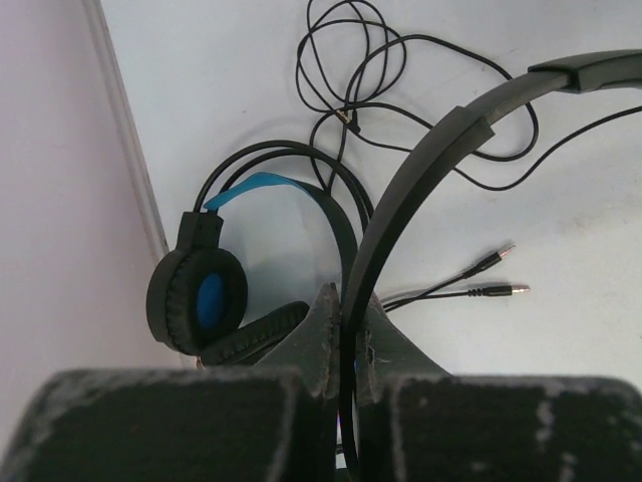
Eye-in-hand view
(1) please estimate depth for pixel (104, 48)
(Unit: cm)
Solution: 56.3
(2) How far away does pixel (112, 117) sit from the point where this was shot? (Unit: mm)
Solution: 574
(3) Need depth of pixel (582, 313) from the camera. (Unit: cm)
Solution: 31.3
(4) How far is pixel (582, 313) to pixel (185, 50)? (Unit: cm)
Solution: 45.3
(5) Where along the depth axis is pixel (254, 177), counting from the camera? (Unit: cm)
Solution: 37.6
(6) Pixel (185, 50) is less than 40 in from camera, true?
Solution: yes
